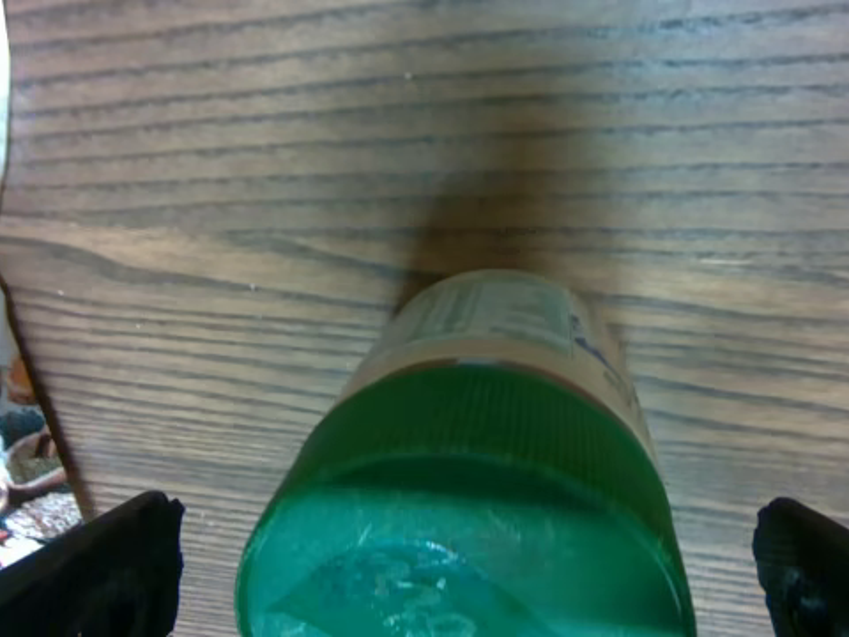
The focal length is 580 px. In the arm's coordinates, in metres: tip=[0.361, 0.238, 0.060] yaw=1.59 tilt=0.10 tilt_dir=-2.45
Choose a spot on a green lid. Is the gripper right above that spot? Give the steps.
Green lid: at (466, 519)
Spot straight below the gripper: (481, 526)
Error right in the image: about -0.001 m
Error up in the image: about 0.018 m
Image right, in the arm's axes = (cos(yaw), sin(yaw)) = (cos(1.59), sin(1.59)) = (-0.019, 1.000)
Image up, in the arm's axes = (-sin(yaw), cos(yaw)) = (-1.000, -0.019)
Move = error right * image right + error up * image up = -0.001 * (-0.019, 1.000) + 0.018 * (-1.000, -0.019) = (-0.018, -0.001) m
Goal = tip + move = (0.361, 0.238) + (-0.018, -0.001) = (0.343, 0.237) m
Distance to move = sqrt((-0.018)^2 + (-0.001)^2) = 0.018 m
Lined up (within 0.02 m)? 0.018 < 0.02, so yes
